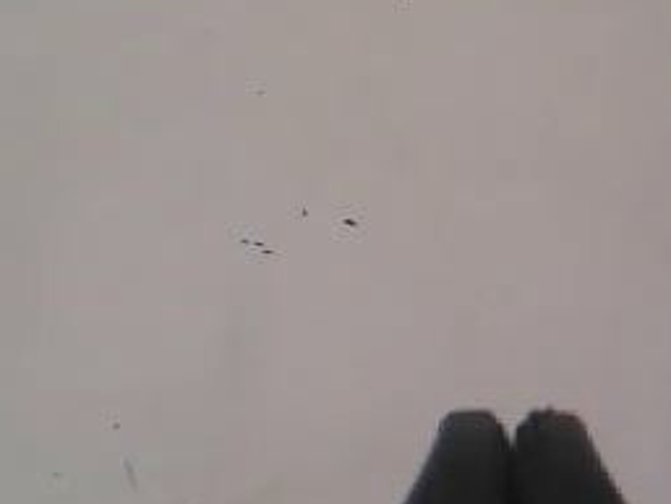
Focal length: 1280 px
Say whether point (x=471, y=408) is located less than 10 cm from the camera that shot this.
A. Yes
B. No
B. No
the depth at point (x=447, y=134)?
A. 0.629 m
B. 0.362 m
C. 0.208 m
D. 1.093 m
B. 0.362 m
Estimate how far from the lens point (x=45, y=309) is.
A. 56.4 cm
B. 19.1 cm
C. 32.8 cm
C. 32.8 cm
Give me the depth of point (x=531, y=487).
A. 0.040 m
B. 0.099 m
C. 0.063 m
B. 0.099 m
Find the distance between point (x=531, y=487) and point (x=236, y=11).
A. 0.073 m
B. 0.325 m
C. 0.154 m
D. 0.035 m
B. 0.325 m
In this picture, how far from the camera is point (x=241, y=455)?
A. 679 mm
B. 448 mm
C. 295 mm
C. 295 mm
